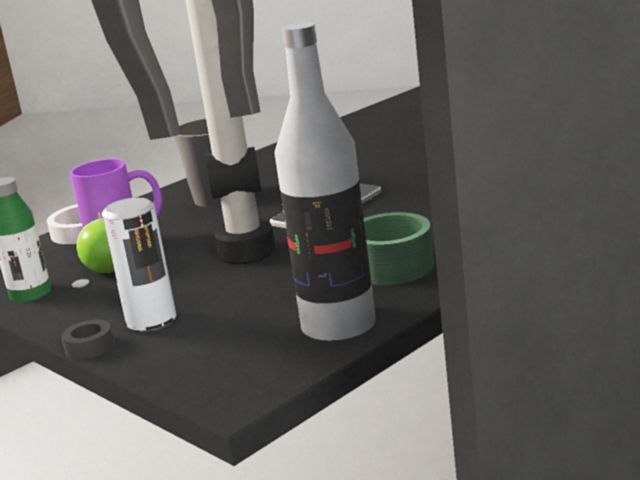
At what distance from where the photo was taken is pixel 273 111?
4.536m

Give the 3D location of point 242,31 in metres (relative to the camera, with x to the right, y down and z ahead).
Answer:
(-0.050, -0.134, 0.659)

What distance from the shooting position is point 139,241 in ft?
3.396

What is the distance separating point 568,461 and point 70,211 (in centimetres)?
89.4

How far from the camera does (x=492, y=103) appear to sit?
1.887 feet

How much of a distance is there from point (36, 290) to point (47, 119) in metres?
3.932

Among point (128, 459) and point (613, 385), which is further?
point (128, 459)

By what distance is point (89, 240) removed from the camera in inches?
47.59

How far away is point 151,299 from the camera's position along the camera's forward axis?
41.69 inches

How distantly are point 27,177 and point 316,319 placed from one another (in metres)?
3.292

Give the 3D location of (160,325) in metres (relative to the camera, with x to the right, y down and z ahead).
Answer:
(-0.166, 0.089, 1.072)

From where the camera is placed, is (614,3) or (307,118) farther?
(307,118)

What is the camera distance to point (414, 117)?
67.14 inches

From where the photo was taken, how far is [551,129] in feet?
2.039

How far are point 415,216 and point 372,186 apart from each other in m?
0.241

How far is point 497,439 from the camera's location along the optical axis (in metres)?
0.643

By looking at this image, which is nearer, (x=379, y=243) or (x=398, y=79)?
(x=379, y=243)

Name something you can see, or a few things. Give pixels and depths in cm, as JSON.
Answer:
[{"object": "can", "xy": [139, 264], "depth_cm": 104.3}, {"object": "bottle", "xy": [20, 247], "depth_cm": 117.1}]
